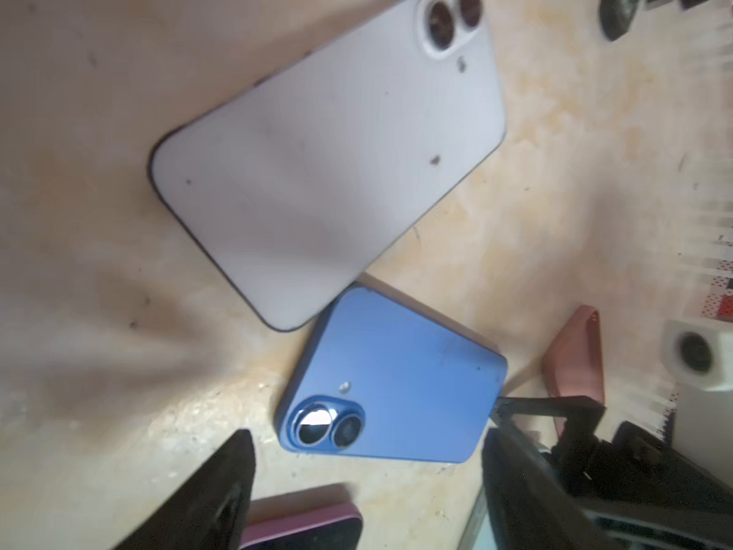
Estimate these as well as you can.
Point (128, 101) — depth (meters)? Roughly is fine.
0.08

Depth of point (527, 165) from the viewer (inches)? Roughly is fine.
7

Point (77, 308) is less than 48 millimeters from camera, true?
no

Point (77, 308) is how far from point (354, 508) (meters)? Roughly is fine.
0.14

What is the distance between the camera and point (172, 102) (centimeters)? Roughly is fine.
9

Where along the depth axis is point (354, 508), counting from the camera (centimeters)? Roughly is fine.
16

